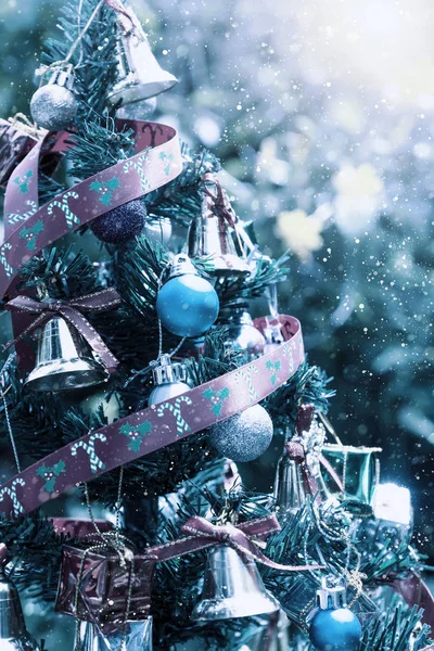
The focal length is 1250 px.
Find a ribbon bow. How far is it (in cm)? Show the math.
Pixel: (235, 538)
Edge pixels: (182, 528), (320, 566)
Apparent span = sqrt((320 - 182)^2 + (566 - 528)^2) = 143 px
Actual span ≈ 6.4 cm
Distance from the camera = focal length * actual span / apparent span = 1250 * 6.4 / 143 = 55.9 cm
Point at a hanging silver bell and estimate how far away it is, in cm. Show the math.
Pixel: (137, 66)
Edge pixels: (129, 10), (142, 100)
Apparent span = sqrt((142 - 129)^2 + (100 - 10)^2) = 91 px
Actual span ≈ 4.6 cm
Distance from the camera = focal length * actual span / apparent span = 1250 * 4.6 / 91 = 63.2 cm
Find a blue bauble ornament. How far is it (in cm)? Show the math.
Pixel: (187, 301)
Edge pixels: (180, 255), (191, 335)
Apparent span = sqrt((191 - 180)^2 + (335 - 255)^2) = 81 px
Actual span ≈ 3.7 cm
Distance from the camera = focal length * actual span / apparent span = 1250 * 3.7 / 81 = 57.1 cm
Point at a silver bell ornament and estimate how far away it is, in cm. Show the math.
Pixel: (216, 233)
Edge pixels: (205, 175), (224, 277)
Apparent span = sqrt((224 - 205)^2 + (277 - 175)^2) = 104 px
Actual span ≈ 5.3 cm
Distance from the camera = focal length * actual span / apparent span = 1250 * 5.3 / 104 = 63.7 cm
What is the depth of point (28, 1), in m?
0.76
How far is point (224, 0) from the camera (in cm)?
77.6
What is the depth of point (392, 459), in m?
0.74
